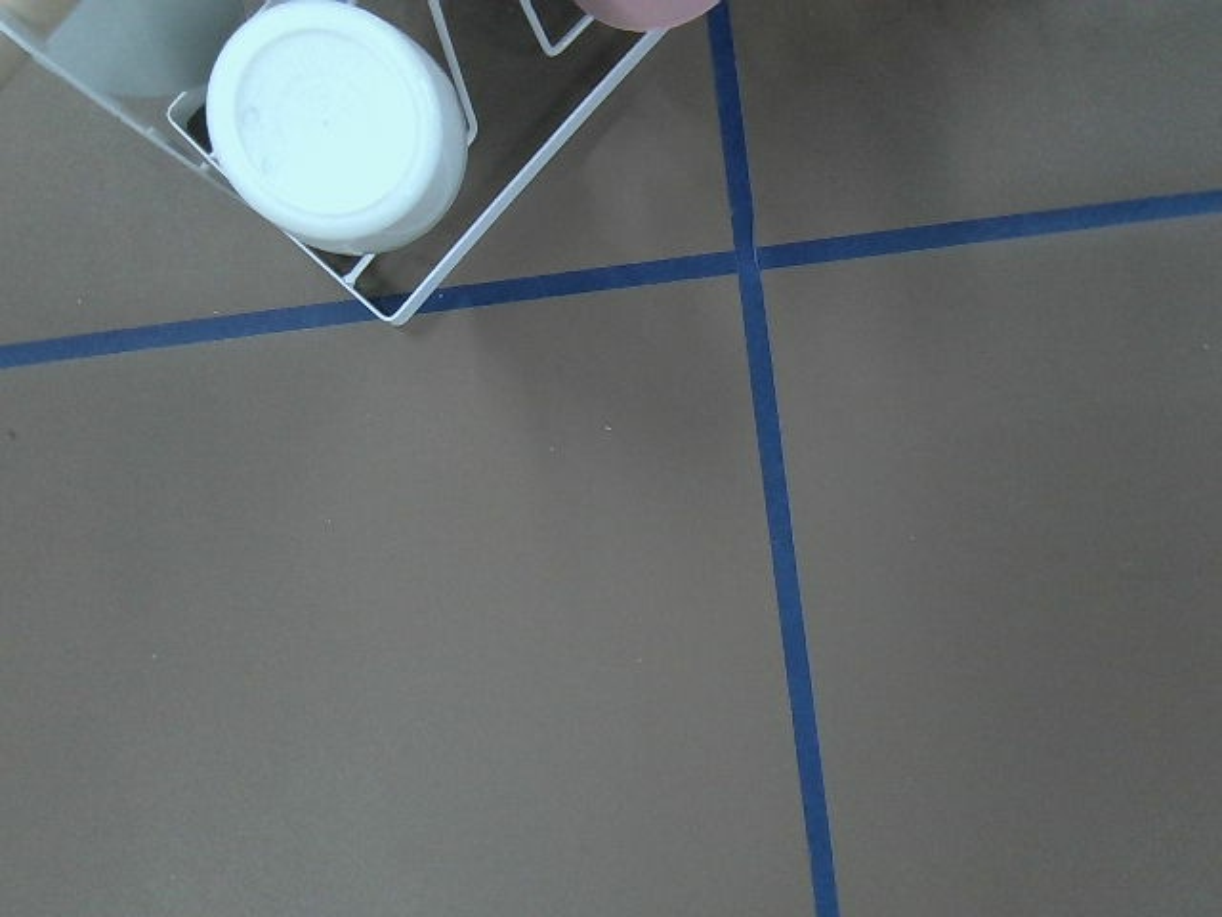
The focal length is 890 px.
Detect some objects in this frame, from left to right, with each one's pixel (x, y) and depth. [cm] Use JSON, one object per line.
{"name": "white plastic cup", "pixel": [340, 130], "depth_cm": 22.1}
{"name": "white wire dish rack", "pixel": [527, 75], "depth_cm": 37.4}

